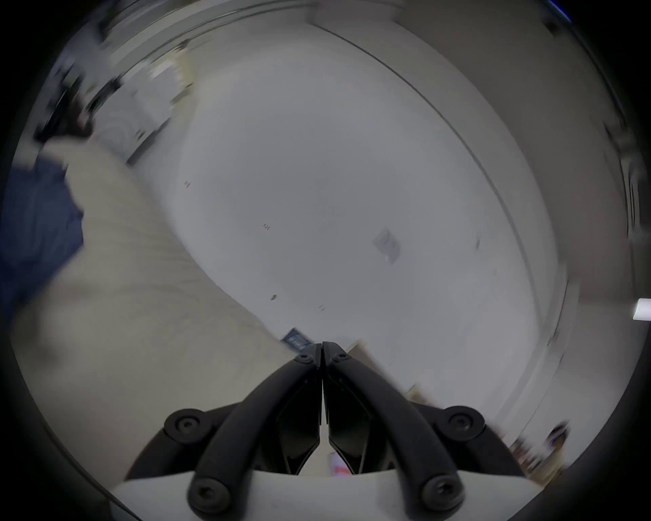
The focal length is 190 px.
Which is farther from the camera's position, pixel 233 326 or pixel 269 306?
pixel 269 306

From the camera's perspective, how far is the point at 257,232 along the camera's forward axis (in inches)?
44.59

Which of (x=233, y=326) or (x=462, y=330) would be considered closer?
(x=233, y=326)

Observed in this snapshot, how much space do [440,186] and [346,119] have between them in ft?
3.22

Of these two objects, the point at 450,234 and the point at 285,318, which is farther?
the point at 450,234

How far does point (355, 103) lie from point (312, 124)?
0.49 m

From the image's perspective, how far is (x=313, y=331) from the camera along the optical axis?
1197mm

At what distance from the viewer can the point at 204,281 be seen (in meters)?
0.89

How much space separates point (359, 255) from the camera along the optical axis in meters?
1.26

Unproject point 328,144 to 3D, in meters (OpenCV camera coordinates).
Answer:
(0.016, -0.838, 1.229)

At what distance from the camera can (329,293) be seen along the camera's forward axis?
122.1cm

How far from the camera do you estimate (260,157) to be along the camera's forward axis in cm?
113.5

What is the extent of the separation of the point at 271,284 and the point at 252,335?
0.37 meters

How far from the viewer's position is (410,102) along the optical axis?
1.41m

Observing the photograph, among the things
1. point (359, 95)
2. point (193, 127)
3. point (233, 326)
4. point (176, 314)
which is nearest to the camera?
point (176, 314)

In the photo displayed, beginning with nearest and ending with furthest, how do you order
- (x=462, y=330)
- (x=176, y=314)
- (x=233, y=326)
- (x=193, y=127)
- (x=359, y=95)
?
(x=176, y=314) → (x=233, y=326) → (x=193, y=127) → (x=359, y=95) → (x=462, y=330)

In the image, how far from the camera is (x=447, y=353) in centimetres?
143.6

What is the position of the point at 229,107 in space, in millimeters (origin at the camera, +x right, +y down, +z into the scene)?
(-758, -1213, 1076)

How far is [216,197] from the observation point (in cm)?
107.8

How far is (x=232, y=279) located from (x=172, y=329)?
2.275ft

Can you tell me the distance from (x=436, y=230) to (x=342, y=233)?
2.675ft

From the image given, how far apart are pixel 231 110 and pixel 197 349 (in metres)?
1.61

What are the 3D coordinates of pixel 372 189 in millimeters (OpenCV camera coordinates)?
(330, -508, 1290)
